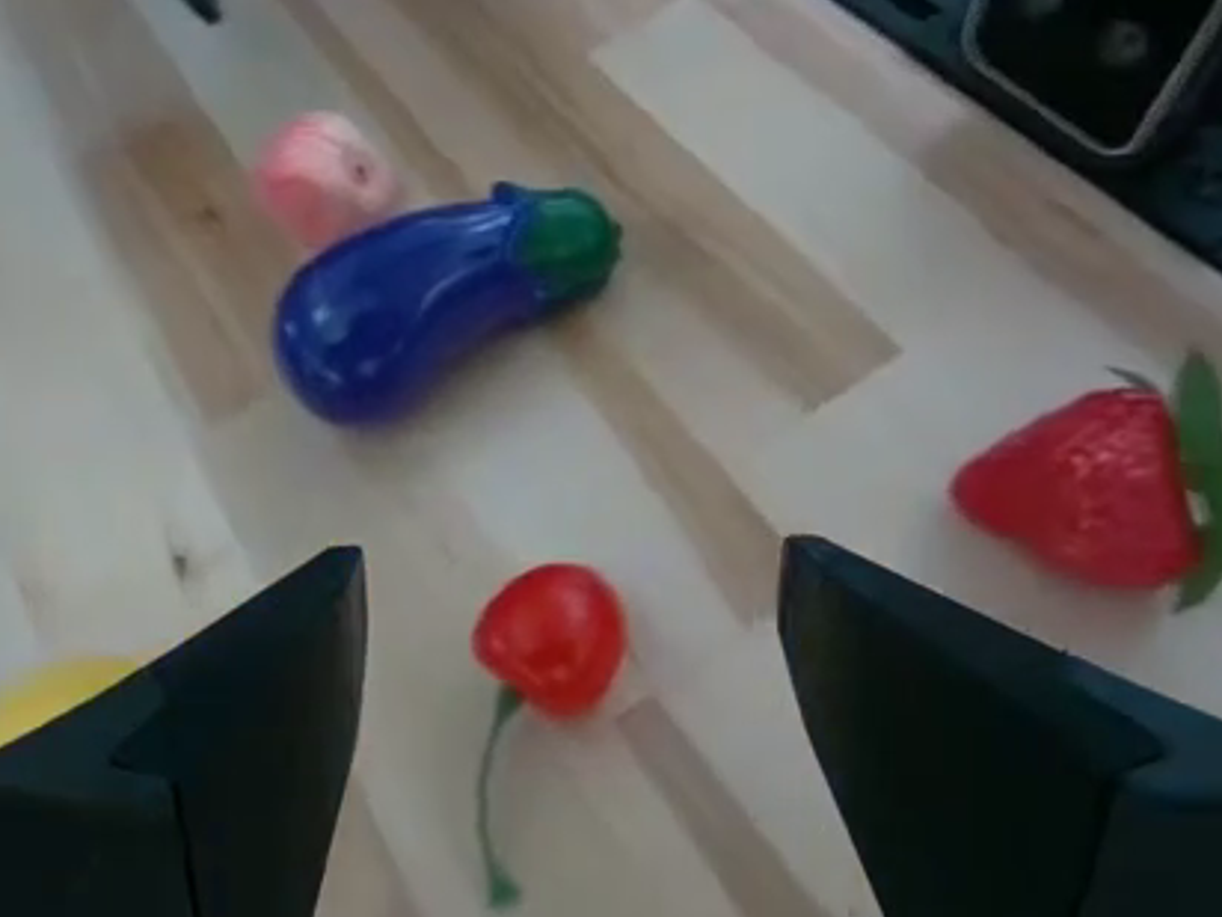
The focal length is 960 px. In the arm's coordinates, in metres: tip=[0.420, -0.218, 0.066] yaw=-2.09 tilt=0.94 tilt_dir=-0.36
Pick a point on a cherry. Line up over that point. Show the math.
Cherry: pixel (553, 633)
Spot straight below the gripper: (628, 741)
Error right in the picture ≈ -0.010 m
Error up in the picture ≈ 0.013 m
Picture right, in the arm's axes = (cos(yaw), sin(yaw)) = (cos(-2.09), sin(-2.09)) = (-0.496, -0.868)
Picture up, in the arm's axes = (-sin(yaw), cos(yaw)) = (0.868, -0.496)
Move = error right × picture right + error up × picture up = -0.010 × (-0.496, -0.868) + 0.013 × (0.868, -0.496) = (0.016, 0.002) m
Goal = tip + move = (0.420, -0.218) + (0.016, 0.002) = (0.436, -0.216) m
Distance to move = √(0.016² + 0.002²) = 0.016 m
Lined up already (within 0.02 m)? 0.016 < 0.02, so yes
